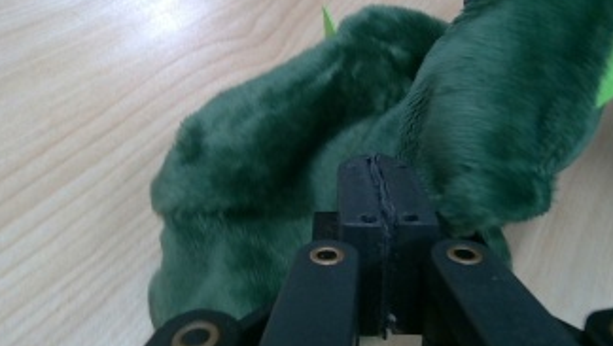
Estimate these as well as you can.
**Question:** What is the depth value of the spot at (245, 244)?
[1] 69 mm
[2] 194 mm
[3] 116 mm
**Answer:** 3

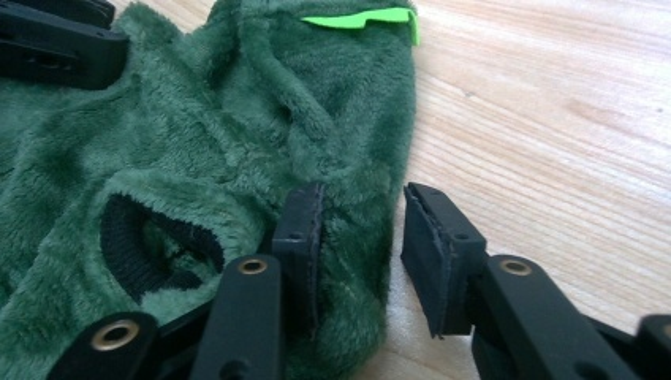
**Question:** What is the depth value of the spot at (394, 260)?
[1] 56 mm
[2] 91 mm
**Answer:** 2

